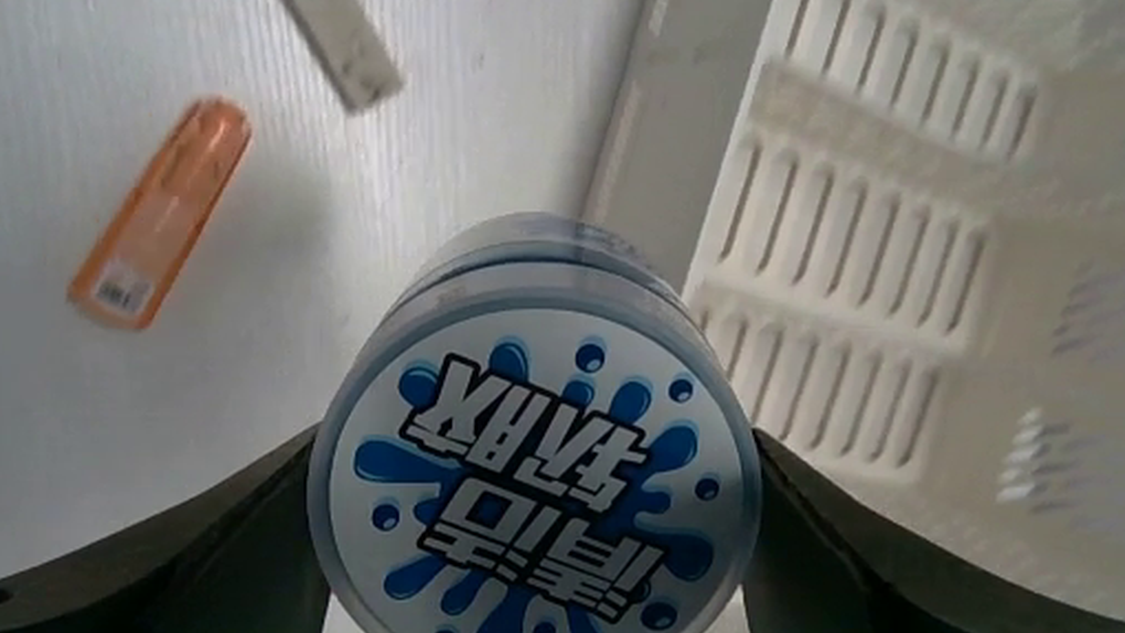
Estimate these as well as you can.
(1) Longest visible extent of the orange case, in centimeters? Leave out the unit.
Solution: 8.5
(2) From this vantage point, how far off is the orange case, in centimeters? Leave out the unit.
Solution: 28.8
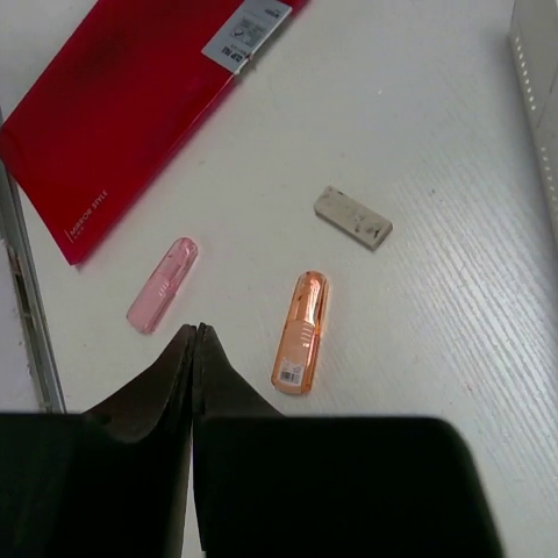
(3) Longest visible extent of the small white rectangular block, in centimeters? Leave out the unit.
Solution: 5.5
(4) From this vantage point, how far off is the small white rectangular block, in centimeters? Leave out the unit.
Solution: 32.2
